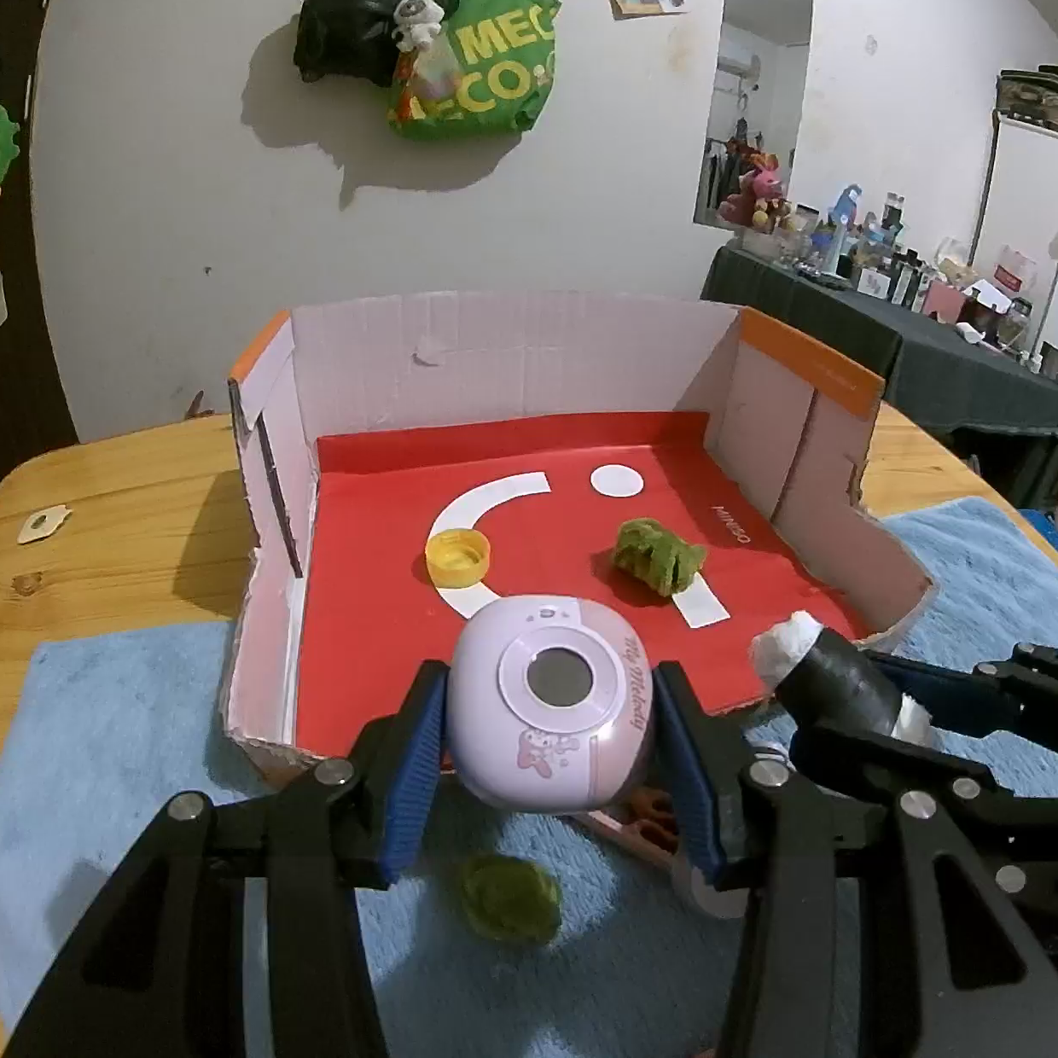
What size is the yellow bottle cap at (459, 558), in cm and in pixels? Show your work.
Physical size ≈ 3.0 cm
Edges: (426, 558), (490, 558)
Size in the image = 490 - 426 = 64 px
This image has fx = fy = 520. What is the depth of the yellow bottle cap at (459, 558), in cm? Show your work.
Depth = focal length × physical size / size in the image = 520 × 3.0 / 64 = 24.4 cm
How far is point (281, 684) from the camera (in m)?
0.179
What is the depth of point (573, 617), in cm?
11.5
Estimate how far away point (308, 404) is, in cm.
26.8
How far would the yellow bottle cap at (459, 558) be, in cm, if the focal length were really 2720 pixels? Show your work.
Depth = focal length × physical size / size in the image = 2720 × 3.0 / 64 = 127.5 cm
